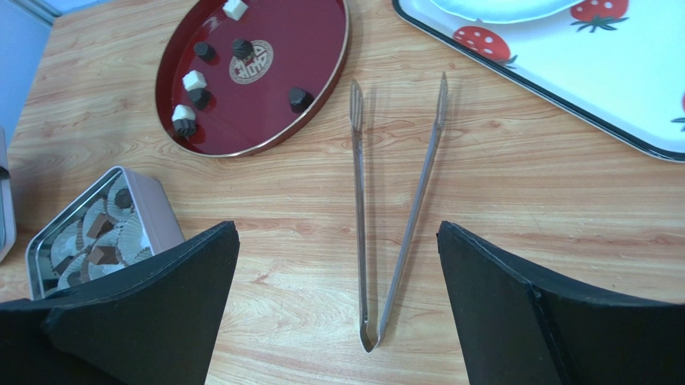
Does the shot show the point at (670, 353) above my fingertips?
no
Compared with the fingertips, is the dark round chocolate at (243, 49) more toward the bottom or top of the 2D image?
top
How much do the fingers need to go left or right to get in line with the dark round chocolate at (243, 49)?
131 mm left
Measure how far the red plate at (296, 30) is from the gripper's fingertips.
399 mm
